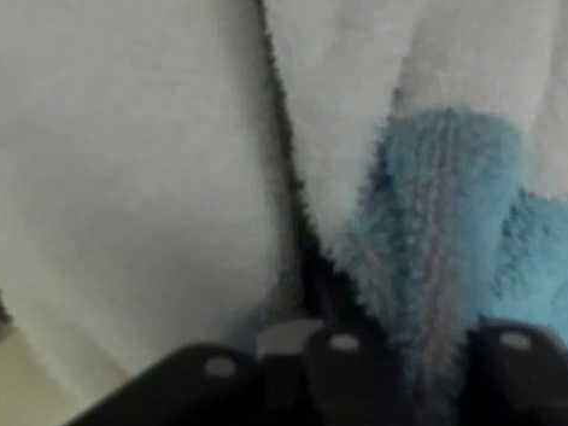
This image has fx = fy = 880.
Operator: does pixel (315, 395) sit closer to the lens than pixel (421, 143) does
True or false?
Robot: True
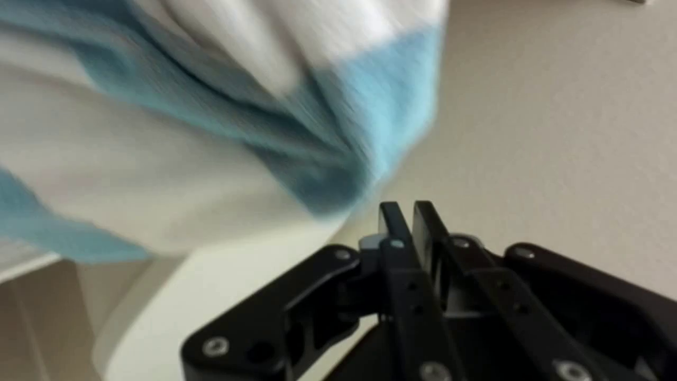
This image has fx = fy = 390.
Operator: does pixel (162, 338) sit closer to the lens than pixel (530, 176) does
True or false?
Robot: True
